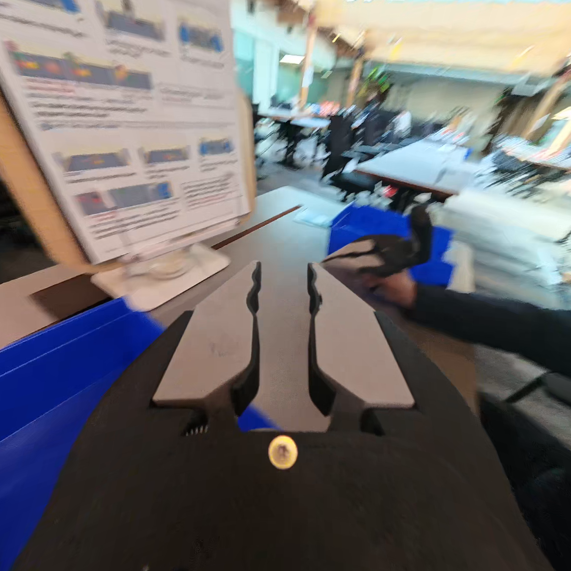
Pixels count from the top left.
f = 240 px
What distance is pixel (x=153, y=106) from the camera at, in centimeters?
30.5 cm
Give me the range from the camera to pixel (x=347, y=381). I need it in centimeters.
6.8 cm
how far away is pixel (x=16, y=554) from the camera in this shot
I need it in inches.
7.8 in
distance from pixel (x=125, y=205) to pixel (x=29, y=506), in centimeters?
32.2 cm
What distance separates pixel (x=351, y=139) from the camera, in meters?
4.777 m
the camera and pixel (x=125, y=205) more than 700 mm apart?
no
